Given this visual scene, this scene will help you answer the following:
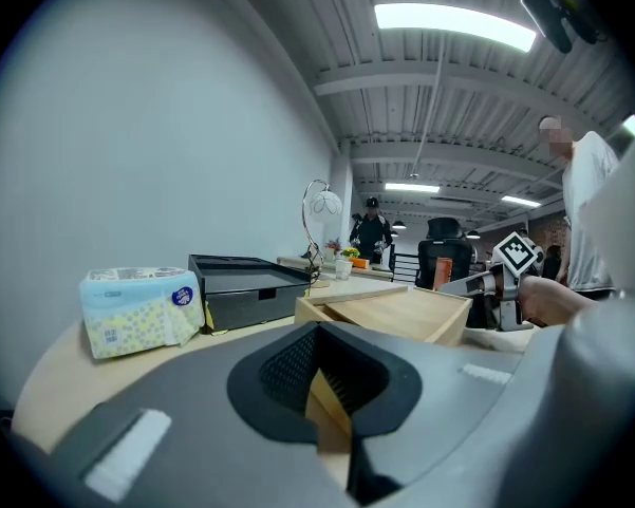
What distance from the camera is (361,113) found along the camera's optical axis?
2.11 metres

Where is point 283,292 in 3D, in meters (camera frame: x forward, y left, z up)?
(0.270, 0.058, -0.066)

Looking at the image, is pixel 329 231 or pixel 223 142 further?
pixel 329 231

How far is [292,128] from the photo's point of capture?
1407 mm

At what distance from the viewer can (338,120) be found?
2.36 meters

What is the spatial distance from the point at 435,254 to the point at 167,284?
157.4cm

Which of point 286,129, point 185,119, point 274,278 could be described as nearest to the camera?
point 274,278

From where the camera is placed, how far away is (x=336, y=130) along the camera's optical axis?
2480mm

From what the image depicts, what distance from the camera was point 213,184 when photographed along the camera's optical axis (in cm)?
79.4

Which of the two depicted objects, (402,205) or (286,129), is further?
(402,205)

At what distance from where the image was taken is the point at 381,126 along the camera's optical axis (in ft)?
7.67

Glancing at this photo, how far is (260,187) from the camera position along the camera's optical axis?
1160 millimetres

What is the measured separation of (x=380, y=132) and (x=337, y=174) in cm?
126.0

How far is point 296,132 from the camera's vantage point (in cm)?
149.7

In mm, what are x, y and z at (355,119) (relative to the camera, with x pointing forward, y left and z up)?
(2284, -694, 2387)

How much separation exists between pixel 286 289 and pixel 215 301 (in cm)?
12.1

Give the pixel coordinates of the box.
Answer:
(408,311)

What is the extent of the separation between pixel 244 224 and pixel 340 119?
2.70 m
